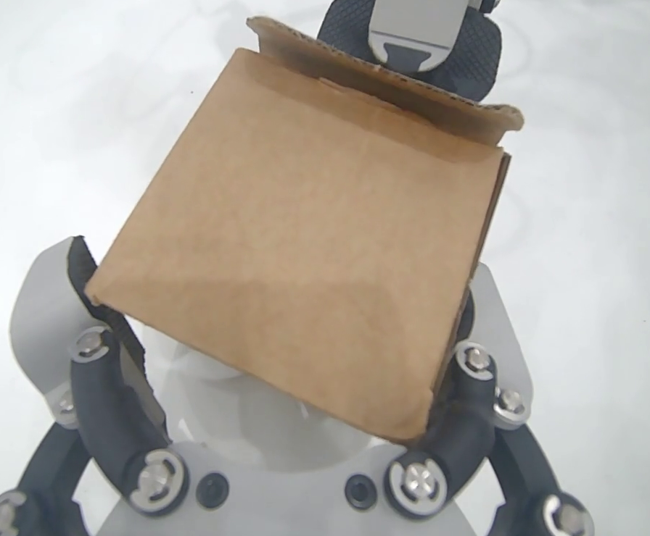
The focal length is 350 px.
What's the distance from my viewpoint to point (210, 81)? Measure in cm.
19.4 cm
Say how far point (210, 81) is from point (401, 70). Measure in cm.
15.0 cm
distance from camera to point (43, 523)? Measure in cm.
6.0 cm
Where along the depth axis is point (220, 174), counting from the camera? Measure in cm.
8.5 cm
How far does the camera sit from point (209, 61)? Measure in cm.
19.9 cm
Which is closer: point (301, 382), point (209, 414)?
point (301, 382)
